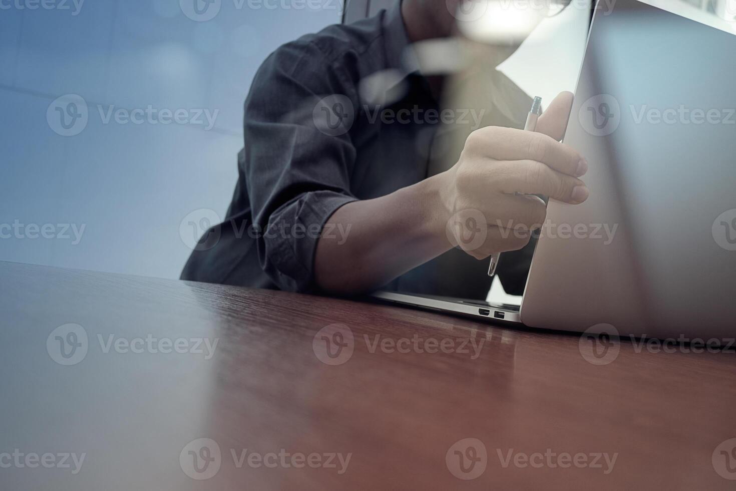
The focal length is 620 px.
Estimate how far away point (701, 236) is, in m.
0.40
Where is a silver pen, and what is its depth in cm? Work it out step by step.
Pixel: (526, 128)
Edges: (489, 275), (538, 97)
Size in the image = √((538 - 489)² + (275 - 97)²) = 185 px
True size ≈ 13.3 cm
Depth = focal length · true size / size in the image = 620 · 13.3 / 185 = 44.6 cm
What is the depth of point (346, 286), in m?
0.62
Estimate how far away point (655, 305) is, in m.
0.40
